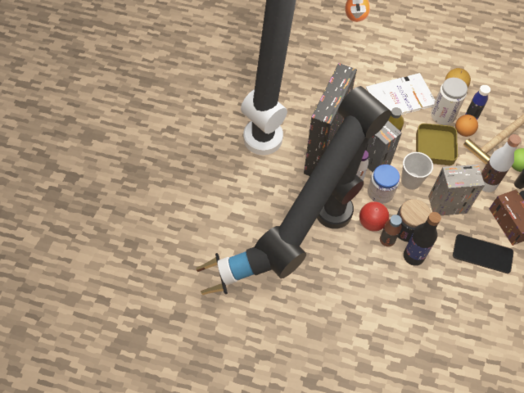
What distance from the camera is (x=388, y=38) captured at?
2.169 metres

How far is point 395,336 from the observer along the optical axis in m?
1.666

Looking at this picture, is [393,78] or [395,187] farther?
[393,78]

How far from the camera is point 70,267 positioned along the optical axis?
1.747 m

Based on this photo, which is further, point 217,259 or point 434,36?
point 434,36

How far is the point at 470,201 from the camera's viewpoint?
5.830 ft

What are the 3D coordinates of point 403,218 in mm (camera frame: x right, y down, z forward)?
(377, 58, 1722)

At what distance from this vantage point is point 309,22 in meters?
2.198

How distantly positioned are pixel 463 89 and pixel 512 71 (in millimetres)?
335

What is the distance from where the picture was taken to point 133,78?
6.787ft

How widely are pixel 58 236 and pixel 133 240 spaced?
0.682 feet

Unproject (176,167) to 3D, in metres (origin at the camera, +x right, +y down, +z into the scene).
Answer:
(-0.253, -0.086, 1.907)

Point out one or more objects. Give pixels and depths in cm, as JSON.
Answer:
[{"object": "tray", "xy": [437, 143], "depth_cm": 195.9}]

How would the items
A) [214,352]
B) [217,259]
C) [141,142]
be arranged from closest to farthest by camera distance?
[217,259] < [214,352] < [141,142]

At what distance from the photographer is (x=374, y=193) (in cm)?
182.2

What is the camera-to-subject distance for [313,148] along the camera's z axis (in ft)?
5.806

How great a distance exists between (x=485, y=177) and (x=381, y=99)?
408 millimetres

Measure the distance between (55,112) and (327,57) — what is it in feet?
2.908
